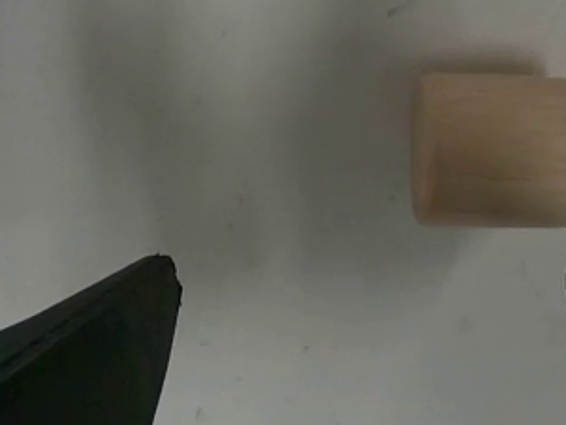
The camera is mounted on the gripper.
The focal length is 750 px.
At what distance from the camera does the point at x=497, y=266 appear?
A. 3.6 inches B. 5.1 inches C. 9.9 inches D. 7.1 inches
D

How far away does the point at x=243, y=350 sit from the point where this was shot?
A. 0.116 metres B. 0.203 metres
B

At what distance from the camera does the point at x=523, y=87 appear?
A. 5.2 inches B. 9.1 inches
A

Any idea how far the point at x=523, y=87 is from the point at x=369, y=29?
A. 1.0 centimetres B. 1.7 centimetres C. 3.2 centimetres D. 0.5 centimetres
C

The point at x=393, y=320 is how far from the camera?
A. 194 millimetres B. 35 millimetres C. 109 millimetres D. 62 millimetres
A

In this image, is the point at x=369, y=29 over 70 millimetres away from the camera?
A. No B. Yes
B

